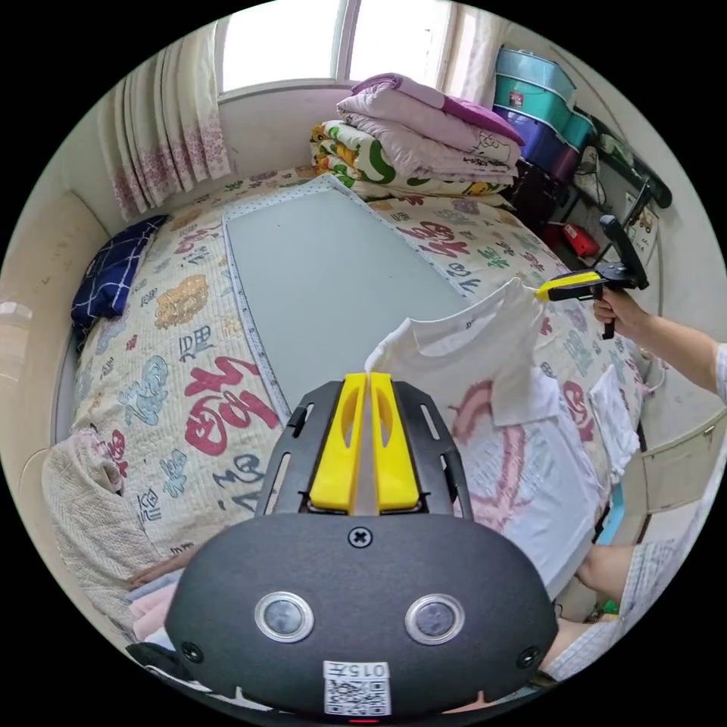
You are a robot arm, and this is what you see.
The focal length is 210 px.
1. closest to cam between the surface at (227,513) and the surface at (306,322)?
The surface at (227,513).
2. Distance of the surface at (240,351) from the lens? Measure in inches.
16.5 in.
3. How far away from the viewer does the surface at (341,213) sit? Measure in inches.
25.9 in.
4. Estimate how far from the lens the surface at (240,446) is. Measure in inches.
13.4 in.
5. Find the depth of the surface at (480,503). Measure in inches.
13.3 in.
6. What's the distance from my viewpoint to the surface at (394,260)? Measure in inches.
22.1 in.
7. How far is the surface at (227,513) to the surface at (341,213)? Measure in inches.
37.0 in.
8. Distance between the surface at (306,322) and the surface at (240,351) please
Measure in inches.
6.3 in.
